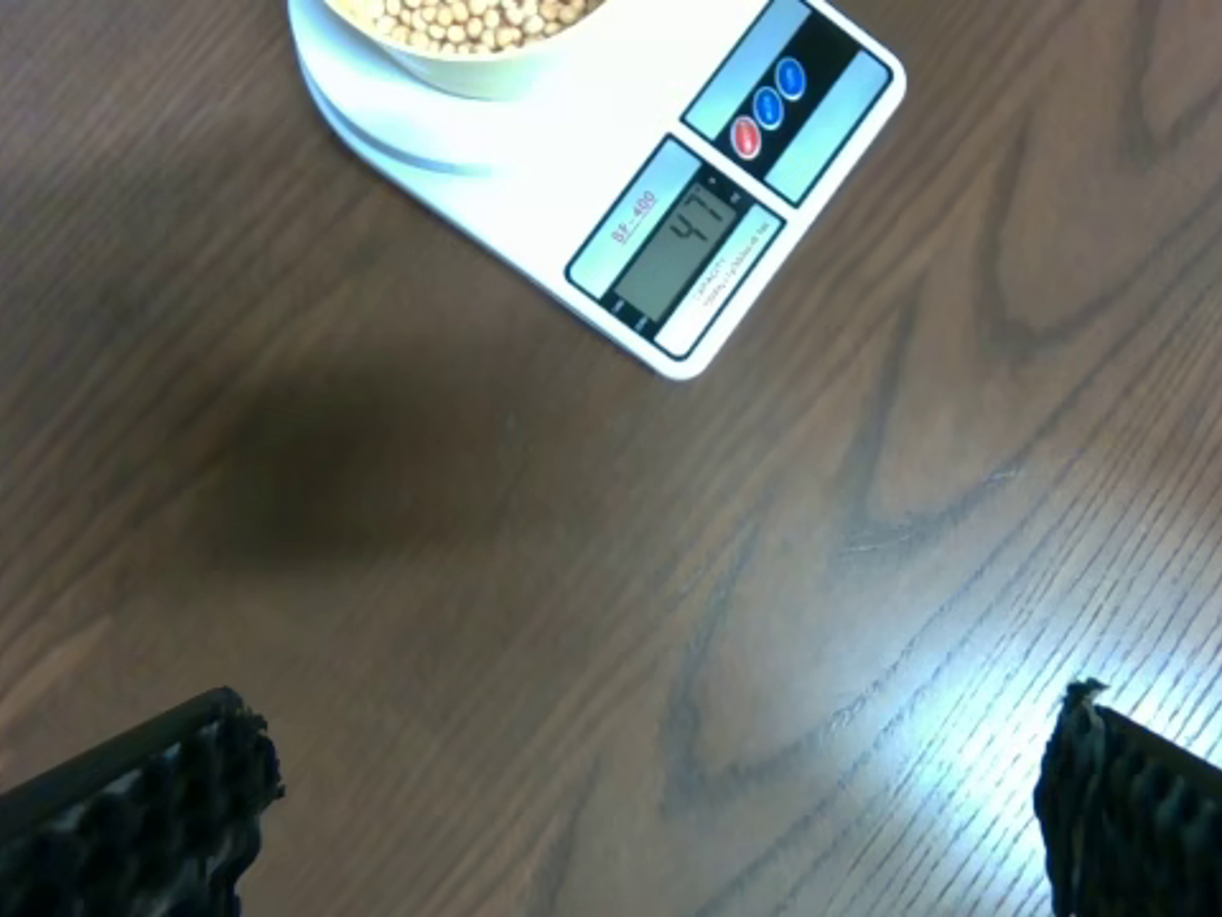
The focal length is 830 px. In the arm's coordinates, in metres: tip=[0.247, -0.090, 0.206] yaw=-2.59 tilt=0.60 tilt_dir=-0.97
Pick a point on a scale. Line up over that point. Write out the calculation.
Scale: at (640, 182)
Spot straight below the gripper: (676, 630)
Gap right in the image: about -0.014 m
Gap up in the image: about 0.164 m
Image right, in the arm's axes = (cos(yaw), sin(yaw)) = (cos(-2.59), sin(-2.59)) = (-0.852, -0.524)
Image up, in the arm's axes = (-sin(yaw), cos(yaw)) = (0.524, -0.852)
Move = gap right * image right + gap up * image up = -0.014 * (-0.852, -0.524) + 0.164 * (0.524, -0.852) = (0.098, -0.132) m
Target = tip + move = (0.247, -0.090) + (0.098, -0.132) = (0.345, -0.222) m
Distance to move = sqrt(0.098^2 + (-0.132)^2) = 0.164 m
Lined up already (within 0.02 m)? 0.164 >= 0.02, so no
